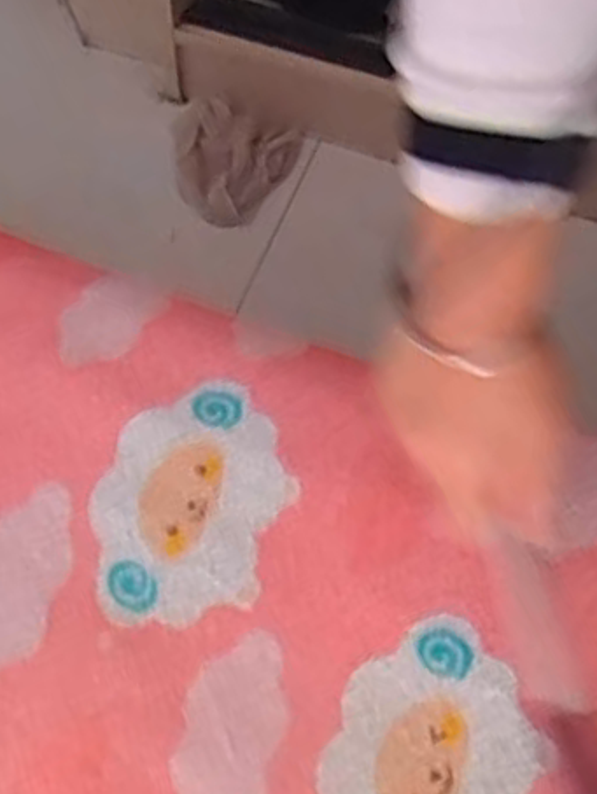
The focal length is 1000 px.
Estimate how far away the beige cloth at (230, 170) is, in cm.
121.0
